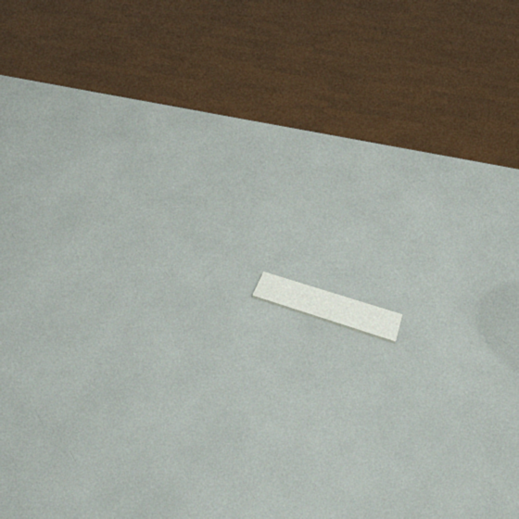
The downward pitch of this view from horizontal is 53 deg.
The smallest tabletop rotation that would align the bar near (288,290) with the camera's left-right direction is 22 deg.
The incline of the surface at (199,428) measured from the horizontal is 0 deg.
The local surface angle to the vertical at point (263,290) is 90 deg.
